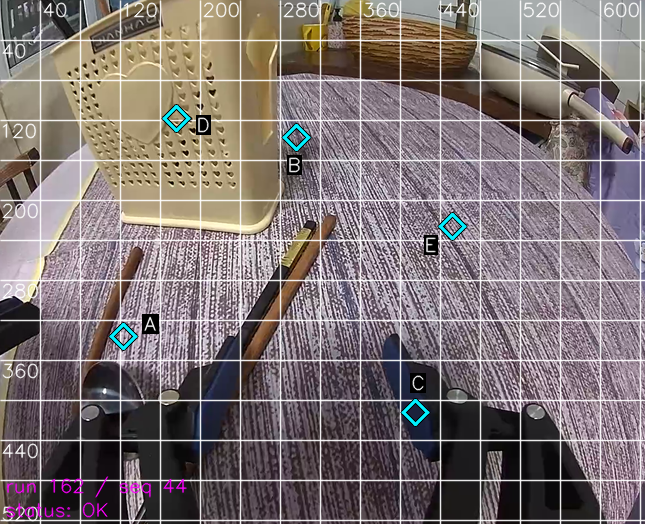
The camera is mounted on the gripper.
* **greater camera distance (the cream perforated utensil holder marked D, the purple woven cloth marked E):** The purple woven cloth.
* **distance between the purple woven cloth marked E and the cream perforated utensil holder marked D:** 191 millimeters.
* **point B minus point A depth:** 149 millimeters.
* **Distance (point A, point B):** 243 millimeters.
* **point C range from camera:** 77 millimeters.
